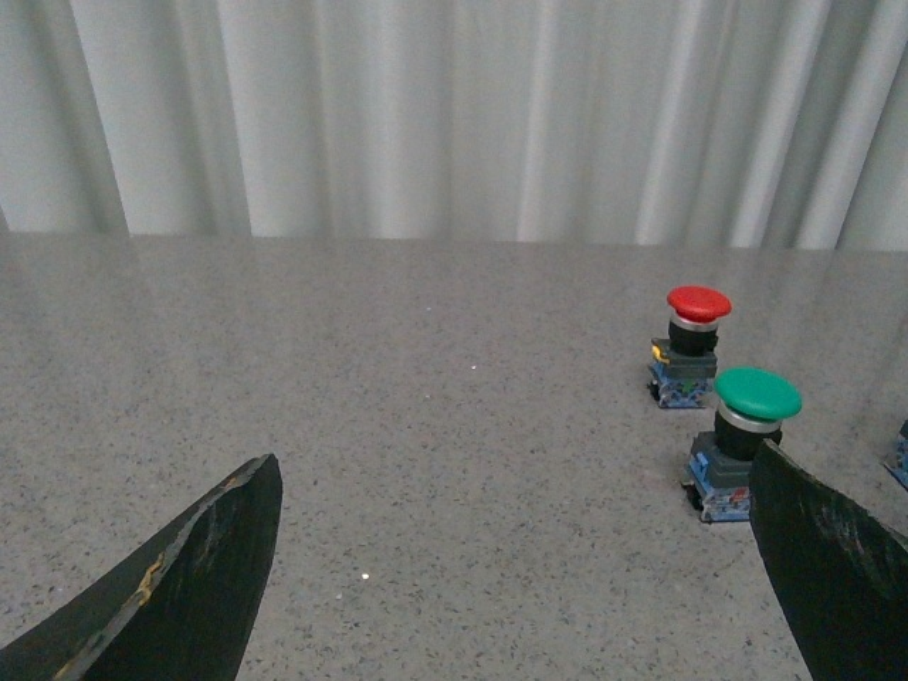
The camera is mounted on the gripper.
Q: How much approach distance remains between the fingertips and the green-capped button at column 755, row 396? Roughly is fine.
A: roughly 0.14 metres
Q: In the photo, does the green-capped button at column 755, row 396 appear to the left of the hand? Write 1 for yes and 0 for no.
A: 0
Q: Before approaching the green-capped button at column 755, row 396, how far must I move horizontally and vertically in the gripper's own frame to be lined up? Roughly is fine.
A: right by 0.13 metres; down by 0.08 metres
